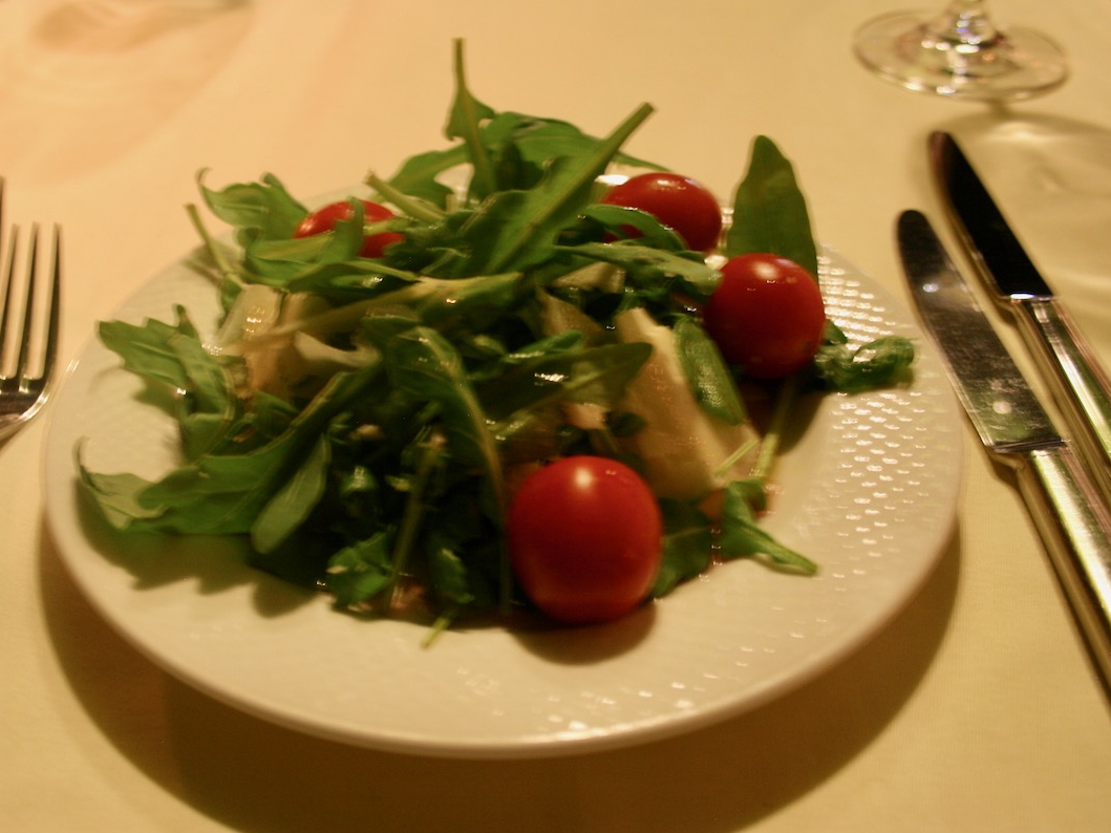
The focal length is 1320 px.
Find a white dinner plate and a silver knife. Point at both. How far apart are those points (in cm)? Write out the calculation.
White dinner plate: at (504, 674), depth ≈ 27.7 cm
Silver knife: at (1087, 392), depth ≈ 37.4 cm
Gap across the image ≈ 17.7 cm
Depth gap = 37.4 - 27.7 = 9.7 cm
Total distance = √(gap across the image² + depth gap²) = √(17.7² + 9.7²) = 20.2 cm
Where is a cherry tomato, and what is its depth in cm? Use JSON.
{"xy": [585, 538], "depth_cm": 28.7}
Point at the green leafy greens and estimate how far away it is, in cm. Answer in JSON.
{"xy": [457, 365], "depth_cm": 31.2}
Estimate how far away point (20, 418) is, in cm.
38.8
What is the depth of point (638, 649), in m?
0.283
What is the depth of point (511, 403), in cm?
32.9
